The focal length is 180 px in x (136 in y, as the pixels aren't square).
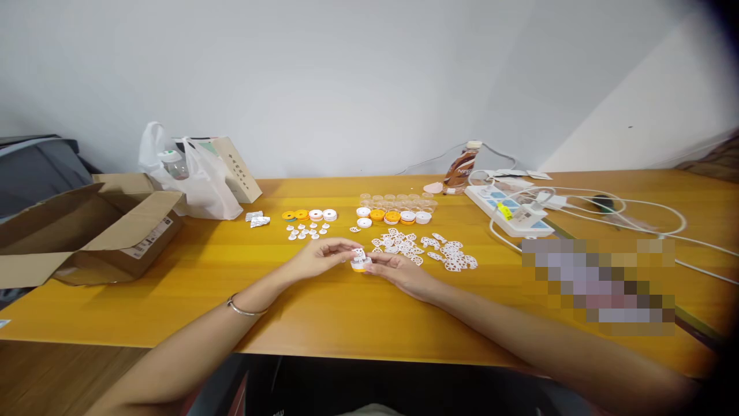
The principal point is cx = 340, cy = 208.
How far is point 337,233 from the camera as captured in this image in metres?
0.410

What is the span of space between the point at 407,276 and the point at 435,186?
1.335 feet

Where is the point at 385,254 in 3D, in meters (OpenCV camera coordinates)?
(0.074, 0.100, 0.296)

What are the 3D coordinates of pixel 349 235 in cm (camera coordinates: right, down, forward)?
(2.1, 7.9, 40.0)

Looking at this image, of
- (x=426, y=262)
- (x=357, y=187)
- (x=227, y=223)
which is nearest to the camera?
(x=426, y=262)

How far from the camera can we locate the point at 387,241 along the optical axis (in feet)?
1.230

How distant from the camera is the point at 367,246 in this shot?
1.208 ft

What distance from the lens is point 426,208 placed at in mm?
462

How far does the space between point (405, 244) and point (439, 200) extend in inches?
9.24

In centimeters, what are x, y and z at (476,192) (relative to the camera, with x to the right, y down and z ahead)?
(35.9, -5.8, 47.6)

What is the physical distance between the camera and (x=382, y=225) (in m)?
0.426

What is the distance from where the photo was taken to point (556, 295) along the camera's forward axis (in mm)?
245

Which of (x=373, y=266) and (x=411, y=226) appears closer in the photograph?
(x=373, y=266)

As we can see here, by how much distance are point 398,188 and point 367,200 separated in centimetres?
15.0

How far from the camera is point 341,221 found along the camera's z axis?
0.450 metres

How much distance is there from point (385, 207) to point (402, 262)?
0.747ft

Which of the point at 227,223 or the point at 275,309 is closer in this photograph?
the point at 275,309

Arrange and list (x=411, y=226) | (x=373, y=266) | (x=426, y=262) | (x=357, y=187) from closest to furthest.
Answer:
(x=373, y=266) < (x=426, y=262) < (x=411, y=226) < (x=357, y=187)

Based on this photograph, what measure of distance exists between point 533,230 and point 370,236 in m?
0.318

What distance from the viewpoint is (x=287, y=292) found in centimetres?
30.0

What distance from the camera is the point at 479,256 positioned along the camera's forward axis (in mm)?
337

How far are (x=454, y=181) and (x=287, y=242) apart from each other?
1.715 feet
